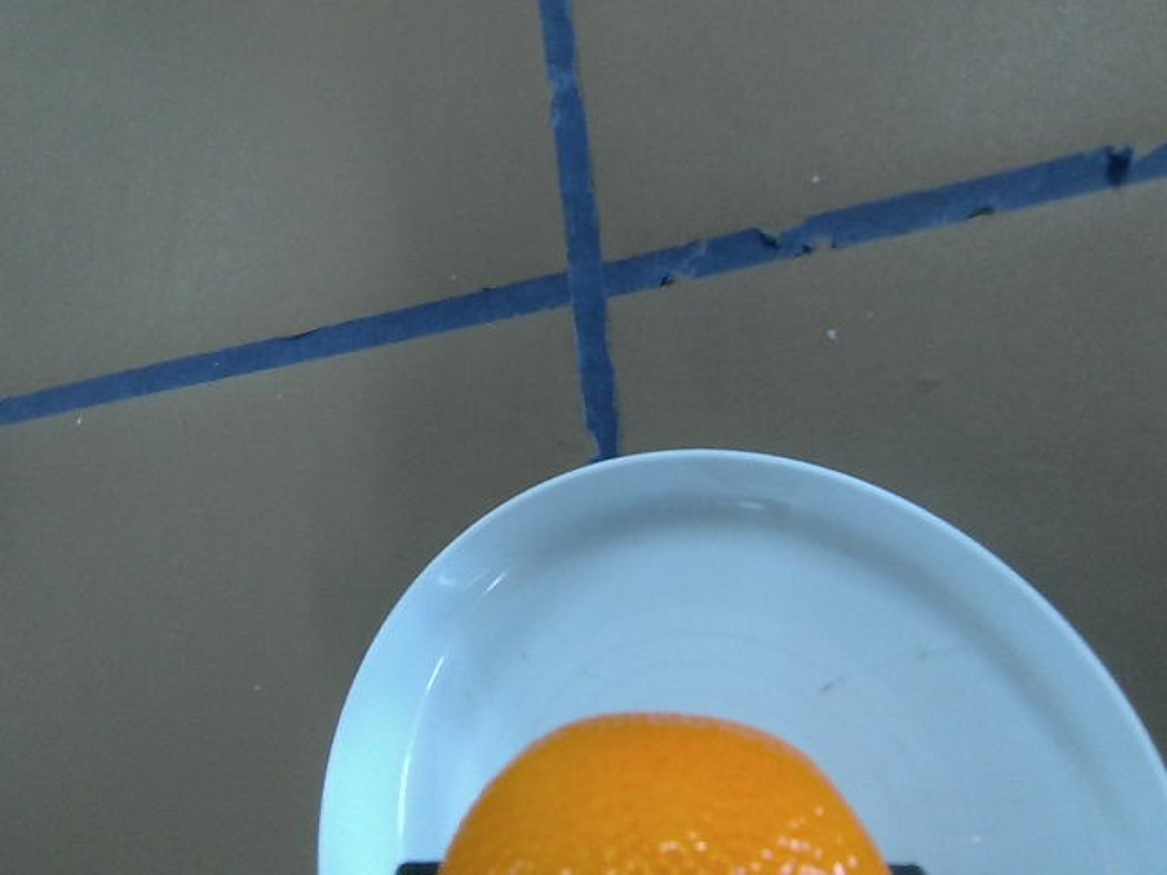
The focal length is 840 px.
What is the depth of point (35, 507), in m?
0.290
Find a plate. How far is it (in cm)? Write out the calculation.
Pixel: (772, 593)
Edge pixels: (363, 662), (1098, 662)
Apparent size = 1098 − 363 = 735 px
Real size ≈ 16.5 cm
Distance = focal length × real size ÷ apparent size = 840 × 16.5 ÷ 735 = 18.9 cm
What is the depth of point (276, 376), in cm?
26.1
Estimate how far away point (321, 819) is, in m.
0.212
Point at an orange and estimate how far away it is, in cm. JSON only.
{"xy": [622, 793], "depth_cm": 15.0}
